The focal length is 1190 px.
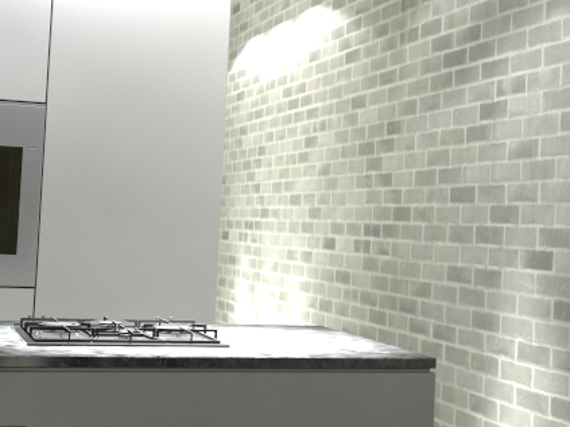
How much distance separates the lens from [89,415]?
2737mm

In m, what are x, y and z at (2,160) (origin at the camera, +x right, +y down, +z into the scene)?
(-1.06, -0.20, 4.53)

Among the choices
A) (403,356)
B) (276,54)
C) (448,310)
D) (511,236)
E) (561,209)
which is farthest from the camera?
(276,54)

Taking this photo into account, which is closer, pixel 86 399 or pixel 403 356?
pixel 86 399

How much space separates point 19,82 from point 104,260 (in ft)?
2.46

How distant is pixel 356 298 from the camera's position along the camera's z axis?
21.0 ft

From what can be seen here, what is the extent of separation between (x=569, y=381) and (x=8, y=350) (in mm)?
2247

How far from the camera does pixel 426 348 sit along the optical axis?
549cm

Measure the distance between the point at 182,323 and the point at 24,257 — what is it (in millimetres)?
1098

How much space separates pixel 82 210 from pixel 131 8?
810 millimetres

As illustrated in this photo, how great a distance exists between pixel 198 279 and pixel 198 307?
0.36 feet

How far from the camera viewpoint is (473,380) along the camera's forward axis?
5015 millimetres

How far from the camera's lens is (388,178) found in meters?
6.02

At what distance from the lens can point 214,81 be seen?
4.77 meters

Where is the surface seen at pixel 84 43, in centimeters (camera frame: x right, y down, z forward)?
(-77, -66, 462)

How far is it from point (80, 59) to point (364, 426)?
224 centimetres

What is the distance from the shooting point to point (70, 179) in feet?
15.1

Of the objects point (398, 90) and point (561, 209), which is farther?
point (398, 90)

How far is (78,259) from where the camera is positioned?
4618 mm

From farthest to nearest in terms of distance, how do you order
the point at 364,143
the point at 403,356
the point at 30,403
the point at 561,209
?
the point at 364,143
the point at 561,209
the point at 403,356
the point at 30,403

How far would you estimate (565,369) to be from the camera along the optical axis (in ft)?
14.1

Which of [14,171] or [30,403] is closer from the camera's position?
[30,403]

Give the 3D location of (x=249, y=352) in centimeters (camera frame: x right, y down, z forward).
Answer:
(-8, 34, 295)
